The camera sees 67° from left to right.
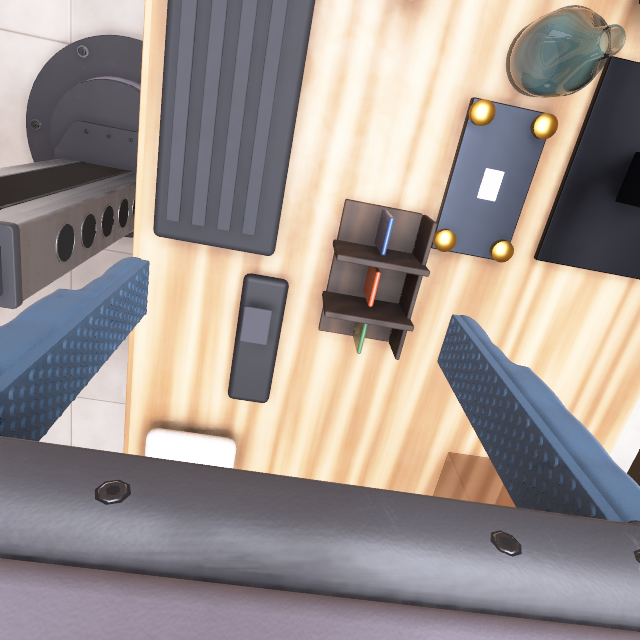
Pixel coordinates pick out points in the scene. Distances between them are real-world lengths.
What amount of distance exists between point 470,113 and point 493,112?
25 mm

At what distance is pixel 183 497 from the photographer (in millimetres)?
69

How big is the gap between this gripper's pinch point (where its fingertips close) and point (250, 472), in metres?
0.134

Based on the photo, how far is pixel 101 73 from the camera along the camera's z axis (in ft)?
3.784

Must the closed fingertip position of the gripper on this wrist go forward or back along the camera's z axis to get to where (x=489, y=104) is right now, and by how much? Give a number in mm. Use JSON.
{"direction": "forward", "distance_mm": 333}

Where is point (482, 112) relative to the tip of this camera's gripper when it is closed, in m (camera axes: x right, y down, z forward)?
(0.191, -0.231, 0.335)

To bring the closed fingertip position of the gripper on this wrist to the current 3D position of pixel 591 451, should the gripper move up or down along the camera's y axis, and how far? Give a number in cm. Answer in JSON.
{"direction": "down", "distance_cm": 3.7}

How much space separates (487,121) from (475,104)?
0.077ft

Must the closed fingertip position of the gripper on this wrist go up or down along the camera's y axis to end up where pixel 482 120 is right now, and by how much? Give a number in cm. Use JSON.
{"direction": "up", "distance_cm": 22.3}

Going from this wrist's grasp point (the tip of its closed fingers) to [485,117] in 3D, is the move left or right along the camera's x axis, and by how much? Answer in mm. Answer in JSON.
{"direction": "right", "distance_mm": 195}

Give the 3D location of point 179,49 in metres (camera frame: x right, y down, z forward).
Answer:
(-0.147, -0.282, 0.503)

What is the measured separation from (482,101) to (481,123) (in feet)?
0.075

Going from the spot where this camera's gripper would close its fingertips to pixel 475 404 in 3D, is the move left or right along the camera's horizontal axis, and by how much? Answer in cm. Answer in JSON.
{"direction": "right", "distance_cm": 6.4}

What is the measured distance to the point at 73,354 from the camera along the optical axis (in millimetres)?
135

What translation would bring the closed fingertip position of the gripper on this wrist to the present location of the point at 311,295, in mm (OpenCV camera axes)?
(-3, -30, 441)

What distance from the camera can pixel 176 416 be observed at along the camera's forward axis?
2.346 ft

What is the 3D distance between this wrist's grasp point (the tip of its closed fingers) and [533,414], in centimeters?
10.3

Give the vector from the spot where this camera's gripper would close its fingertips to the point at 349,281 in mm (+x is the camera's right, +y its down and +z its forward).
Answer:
(47, -48, 427)

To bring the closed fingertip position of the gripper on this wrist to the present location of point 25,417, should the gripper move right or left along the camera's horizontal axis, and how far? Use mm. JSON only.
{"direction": "left", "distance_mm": 61}

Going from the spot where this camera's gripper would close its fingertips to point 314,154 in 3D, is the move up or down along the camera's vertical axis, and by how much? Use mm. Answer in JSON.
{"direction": "up", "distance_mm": 197}
